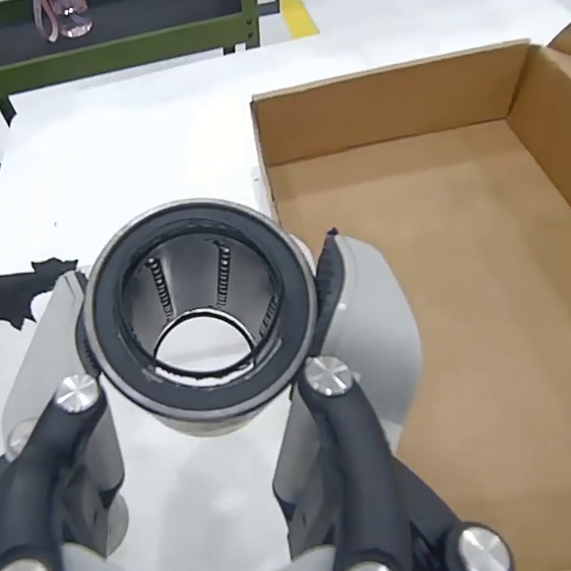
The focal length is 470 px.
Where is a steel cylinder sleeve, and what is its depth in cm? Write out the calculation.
Position in the image: (223, 380)
Edges: (141, 406), (260, 214)
Apparent size = √((260 - 141)² + (406 - 214)²) = 226 px
Real size ≈ 5.3 cm
Depth = focal length × real size / apparent size = 470 × 5.3 / 226 = 11.0 cm
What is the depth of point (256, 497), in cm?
25.3
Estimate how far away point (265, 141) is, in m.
0.38
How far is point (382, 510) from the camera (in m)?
0.07
